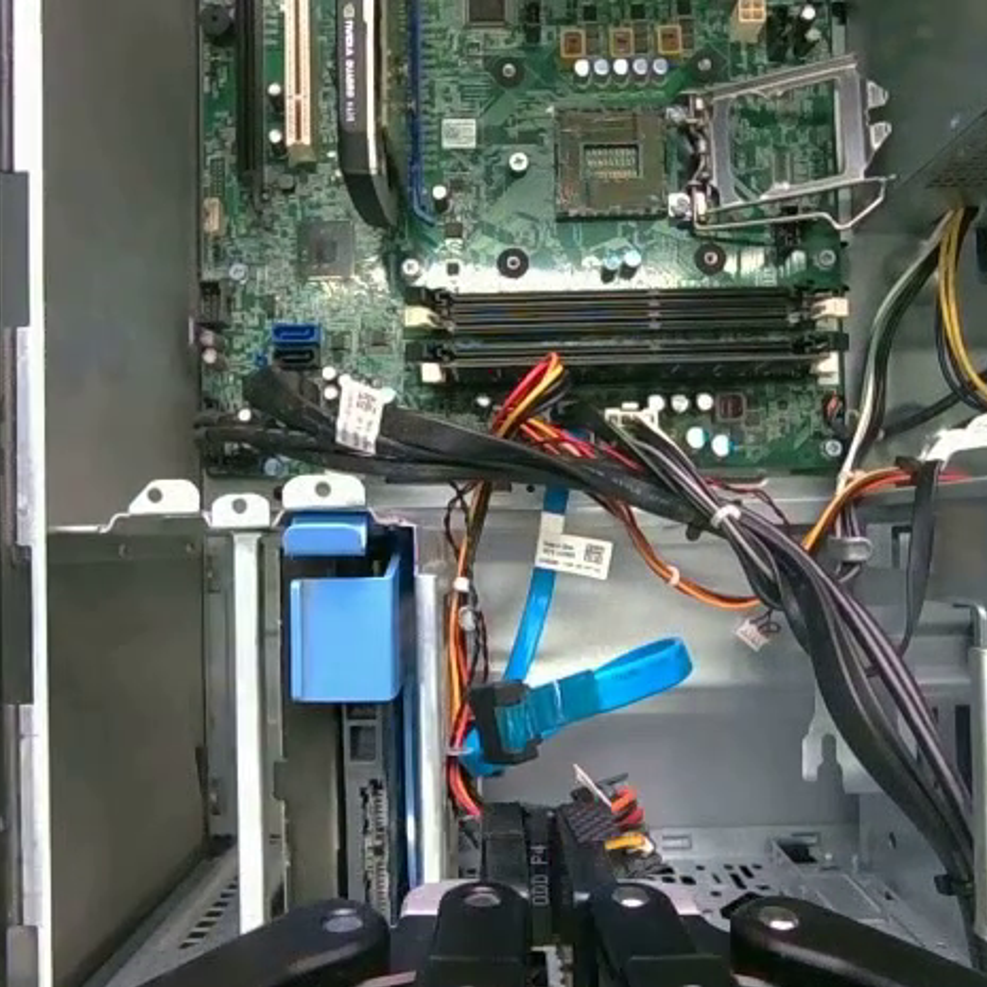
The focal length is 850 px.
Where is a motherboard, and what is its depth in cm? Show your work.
Pixel: (620, 192)
Endpoints: (201, 230), (838, 238)
Apparent span = √((838 - 201)² + (238 - 230)²) = 637 px
Real span ≈ 24.2 cm
Distance = focal length × real span / apparent span = 850 × 24.2 / 637 = 32.3 cm
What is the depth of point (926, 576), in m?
0.243
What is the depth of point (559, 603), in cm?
33.4
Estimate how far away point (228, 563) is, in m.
0.336
